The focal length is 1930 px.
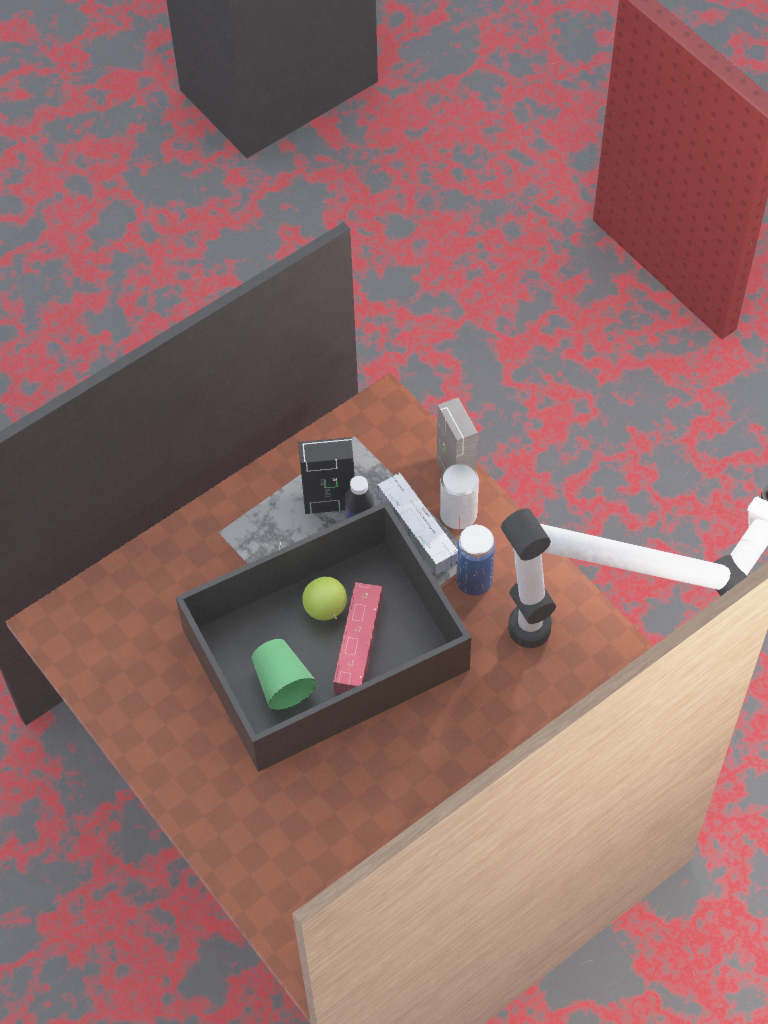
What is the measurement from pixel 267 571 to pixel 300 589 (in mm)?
97

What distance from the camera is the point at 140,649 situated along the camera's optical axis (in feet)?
10.886

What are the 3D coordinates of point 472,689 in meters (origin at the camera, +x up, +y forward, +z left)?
(-0.301, 3.269, -0.150)

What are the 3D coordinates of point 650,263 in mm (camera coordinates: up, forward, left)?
(577, 4482, -619)

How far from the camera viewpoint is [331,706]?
313.0cm

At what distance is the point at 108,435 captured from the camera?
133.23 inches

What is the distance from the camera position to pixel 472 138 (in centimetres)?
473.8

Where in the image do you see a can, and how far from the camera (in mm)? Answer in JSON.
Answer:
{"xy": [459, 496], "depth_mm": 3330}

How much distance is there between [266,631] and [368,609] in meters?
0.183

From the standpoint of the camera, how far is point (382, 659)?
329.5 centimetres

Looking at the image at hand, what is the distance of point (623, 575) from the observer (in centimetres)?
409.9

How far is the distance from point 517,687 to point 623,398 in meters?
1.238

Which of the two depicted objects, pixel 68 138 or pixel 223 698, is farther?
pixel 68 138

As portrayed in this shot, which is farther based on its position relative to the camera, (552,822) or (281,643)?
(281,643)

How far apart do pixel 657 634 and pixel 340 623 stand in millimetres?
949

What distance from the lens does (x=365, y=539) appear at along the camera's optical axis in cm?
337.4

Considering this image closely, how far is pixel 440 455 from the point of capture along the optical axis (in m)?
3.464

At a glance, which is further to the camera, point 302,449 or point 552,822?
point 302,449
